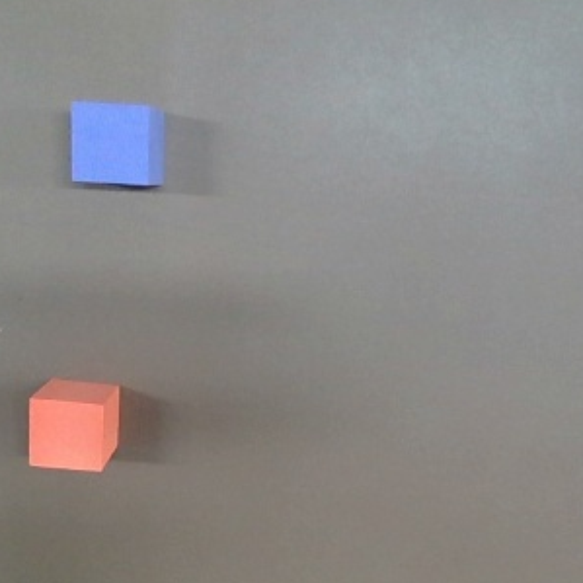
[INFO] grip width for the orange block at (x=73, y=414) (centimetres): 7.1
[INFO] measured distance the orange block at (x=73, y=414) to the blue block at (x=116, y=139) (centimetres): 22.6
